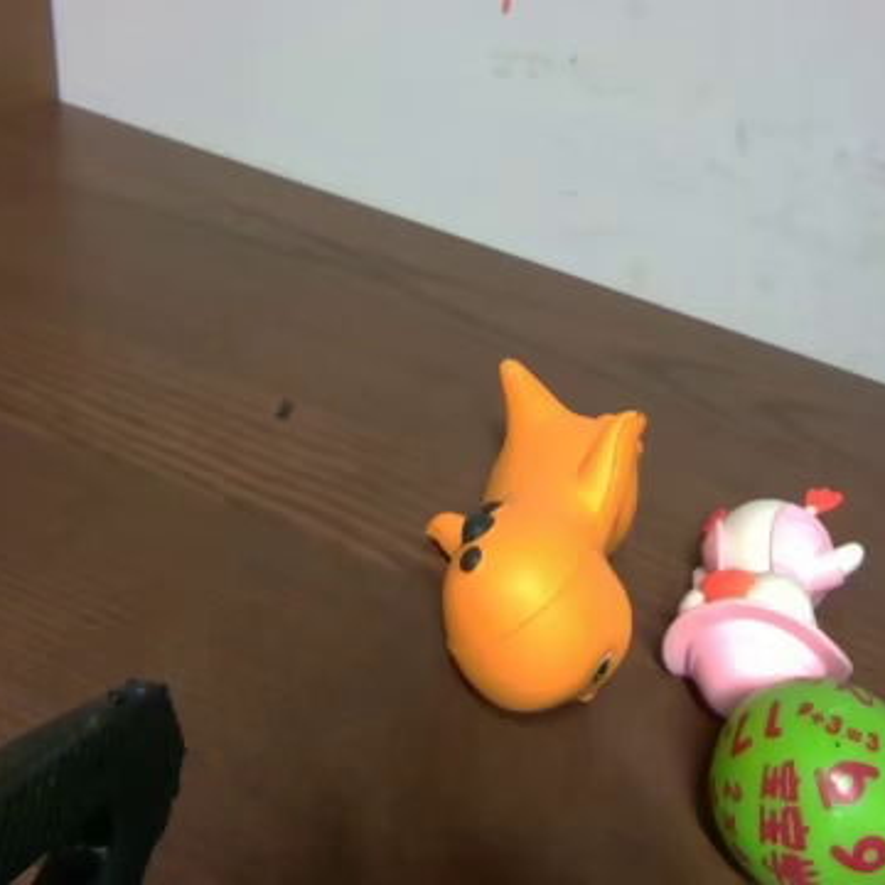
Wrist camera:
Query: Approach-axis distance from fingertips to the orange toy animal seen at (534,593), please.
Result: 136 mm.
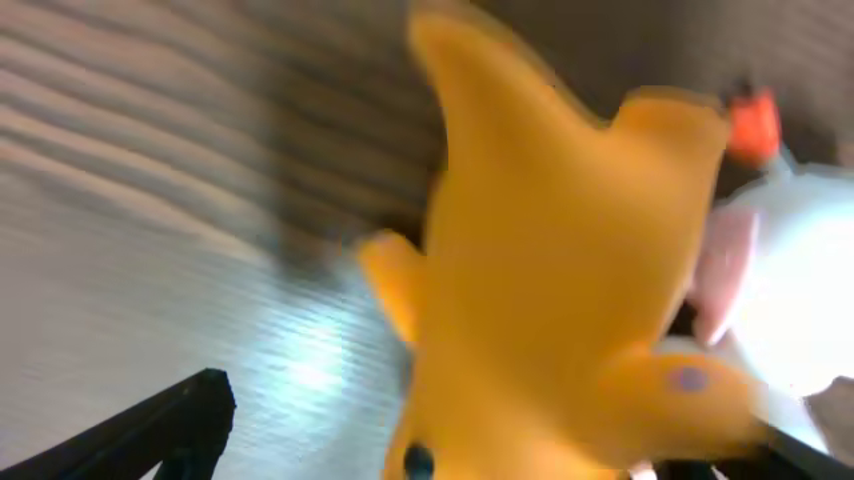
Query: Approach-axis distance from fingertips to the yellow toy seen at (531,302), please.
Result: 16 mm.
